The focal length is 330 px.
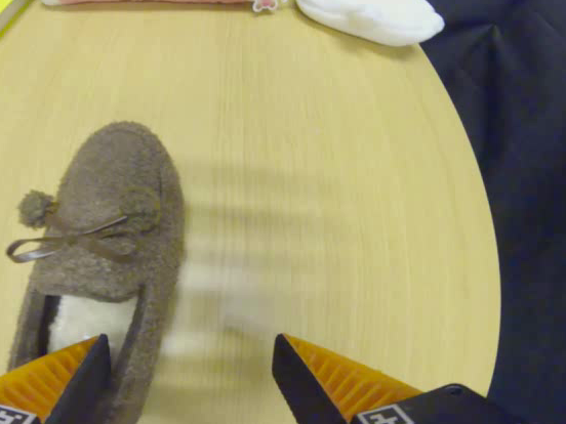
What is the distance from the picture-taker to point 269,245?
0.795 feet

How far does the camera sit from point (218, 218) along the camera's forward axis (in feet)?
0.78

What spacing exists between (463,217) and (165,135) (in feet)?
1.06

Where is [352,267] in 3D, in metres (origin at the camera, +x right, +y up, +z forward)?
(0.057, -0.051, 0.259)

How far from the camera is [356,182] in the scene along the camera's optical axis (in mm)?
294

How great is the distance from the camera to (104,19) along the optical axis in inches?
11.14

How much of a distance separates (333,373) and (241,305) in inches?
4.59

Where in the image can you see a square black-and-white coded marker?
(7,419)

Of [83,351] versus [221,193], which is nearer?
[83,351]

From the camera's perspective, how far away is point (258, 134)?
0.915 ft

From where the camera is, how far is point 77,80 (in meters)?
0.24

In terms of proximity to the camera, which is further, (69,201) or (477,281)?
(477,281)

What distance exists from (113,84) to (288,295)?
0.26m

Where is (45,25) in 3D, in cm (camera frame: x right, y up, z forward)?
(-26.6, 26.2, 25.5)

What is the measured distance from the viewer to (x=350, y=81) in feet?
1.17

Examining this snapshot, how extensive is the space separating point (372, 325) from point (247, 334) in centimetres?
10.3

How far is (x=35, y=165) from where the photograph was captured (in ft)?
0.66
